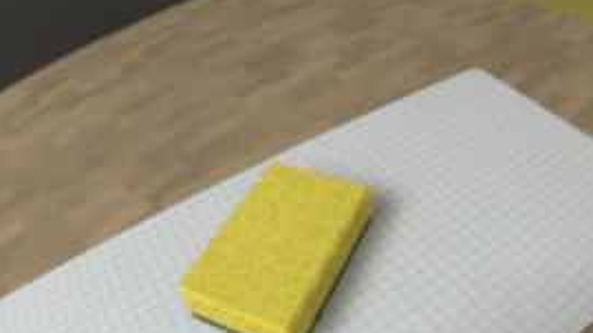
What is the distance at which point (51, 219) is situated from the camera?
339mm

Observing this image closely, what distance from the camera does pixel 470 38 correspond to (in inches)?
17.70

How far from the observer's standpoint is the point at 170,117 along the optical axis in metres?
0.407

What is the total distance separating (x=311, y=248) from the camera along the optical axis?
25.1cm

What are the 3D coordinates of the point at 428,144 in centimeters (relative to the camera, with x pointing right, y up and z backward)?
(8.8, 1.5, -33.9)

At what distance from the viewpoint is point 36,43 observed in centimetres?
60.5

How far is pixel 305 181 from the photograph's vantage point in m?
0.287

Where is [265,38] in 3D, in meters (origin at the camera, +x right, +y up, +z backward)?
(-0.033, 0.120, -0.488)

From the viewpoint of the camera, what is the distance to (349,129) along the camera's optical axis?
0.362 meters

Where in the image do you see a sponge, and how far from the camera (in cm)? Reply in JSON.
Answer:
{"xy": [278, 259], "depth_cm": 24.9}

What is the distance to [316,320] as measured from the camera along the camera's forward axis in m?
0.246
